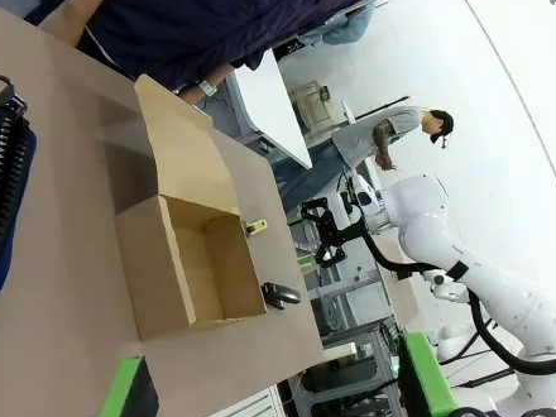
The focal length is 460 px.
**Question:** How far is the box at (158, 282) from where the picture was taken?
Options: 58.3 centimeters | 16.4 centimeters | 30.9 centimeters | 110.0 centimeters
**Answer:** 58.3 centimeters

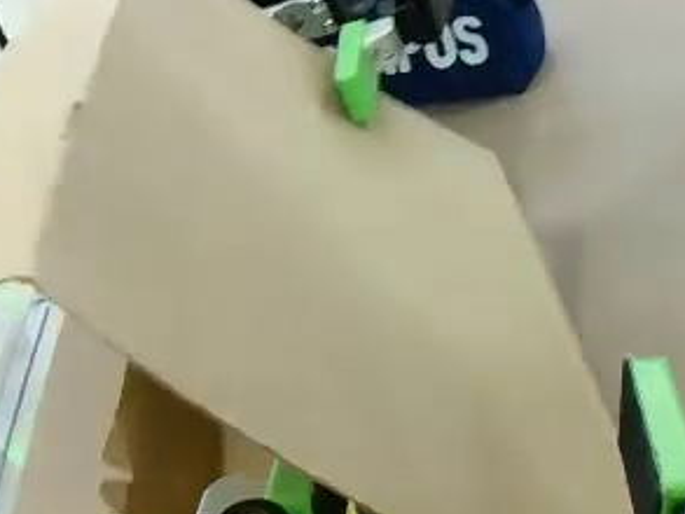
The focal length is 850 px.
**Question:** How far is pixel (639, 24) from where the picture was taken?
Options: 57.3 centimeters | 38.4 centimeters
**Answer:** 57.3 centimeters

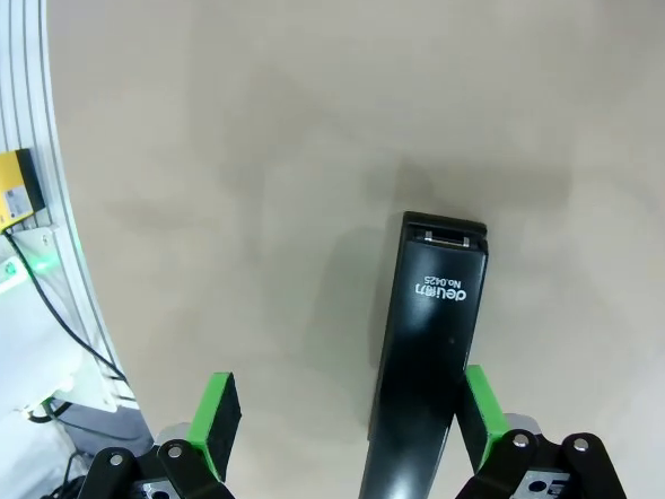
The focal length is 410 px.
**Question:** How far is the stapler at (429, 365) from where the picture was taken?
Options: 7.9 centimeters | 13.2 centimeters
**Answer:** 13.2 centimeters

